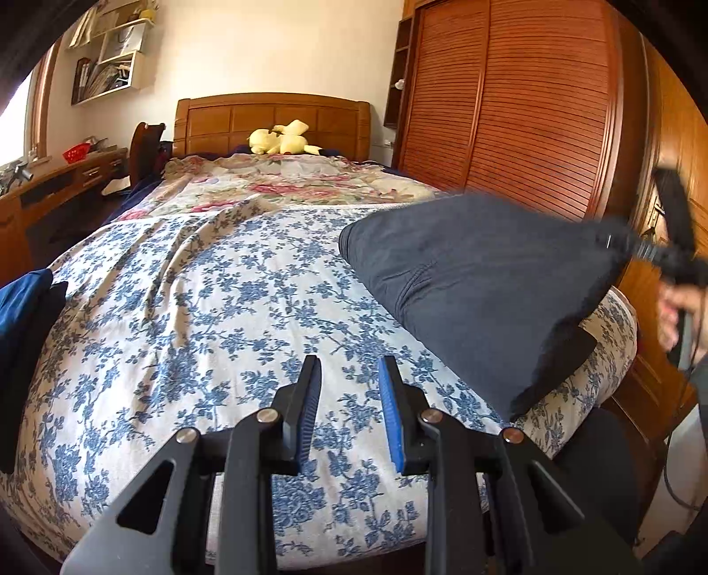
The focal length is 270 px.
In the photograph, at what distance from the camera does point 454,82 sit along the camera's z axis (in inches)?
42.24

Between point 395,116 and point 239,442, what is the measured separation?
2.290m

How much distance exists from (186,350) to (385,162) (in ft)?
7.141

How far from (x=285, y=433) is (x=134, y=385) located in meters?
0.244

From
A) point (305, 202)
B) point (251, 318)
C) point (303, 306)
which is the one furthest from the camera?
point (305, 202)

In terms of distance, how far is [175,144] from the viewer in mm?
1355

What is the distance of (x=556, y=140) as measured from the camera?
66.9 centimetres

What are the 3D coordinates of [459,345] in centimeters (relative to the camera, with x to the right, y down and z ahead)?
(11.2, 5.4, 26.5)

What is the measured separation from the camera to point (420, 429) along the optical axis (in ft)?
0.247

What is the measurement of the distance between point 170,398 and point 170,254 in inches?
13.21

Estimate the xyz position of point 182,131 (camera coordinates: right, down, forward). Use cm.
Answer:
(-115.8, -111.1, 133.7)

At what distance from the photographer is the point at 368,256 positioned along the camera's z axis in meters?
0.419

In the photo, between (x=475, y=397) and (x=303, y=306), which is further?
(x=303, y=306)

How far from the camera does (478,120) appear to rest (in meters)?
1.001

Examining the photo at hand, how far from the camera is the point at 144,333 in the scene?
27.9 cm

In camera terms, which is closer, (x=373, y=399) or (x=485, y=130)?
(x=373, y=399)

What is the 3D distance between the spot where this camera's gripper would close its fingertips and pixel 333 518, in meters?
0.131

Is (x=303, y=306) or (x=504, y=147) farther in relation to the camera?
(x=504, y=147)

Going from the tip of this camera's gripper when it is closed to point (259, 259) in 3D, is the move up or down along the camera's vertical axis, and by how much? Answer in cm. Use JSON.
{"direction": "up", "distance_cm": 10.0}

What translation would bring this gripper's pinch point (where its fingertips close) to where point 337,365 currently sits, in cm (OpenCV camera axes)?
(-1.5, 4.2, 15.2)

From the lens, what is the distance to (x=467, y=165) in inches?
45.19

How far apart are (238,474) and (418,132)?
6.019 ft

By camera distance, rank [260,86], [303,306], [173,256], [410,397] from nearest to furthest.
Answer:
1. [410,397]
2. [303,306]
3. [173,256]
4. [260,86]

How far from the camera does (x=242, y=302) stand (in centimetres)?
36.7

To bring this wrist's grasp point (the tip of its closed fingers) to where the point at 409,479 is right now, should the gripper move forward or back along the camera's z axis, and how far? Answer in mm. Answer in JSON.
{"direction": "forward", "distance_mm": 48}

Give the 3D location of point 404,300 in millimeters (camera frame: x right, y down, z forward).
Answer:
(67, 8, 341)

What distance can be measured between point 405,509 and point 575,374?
305 mm
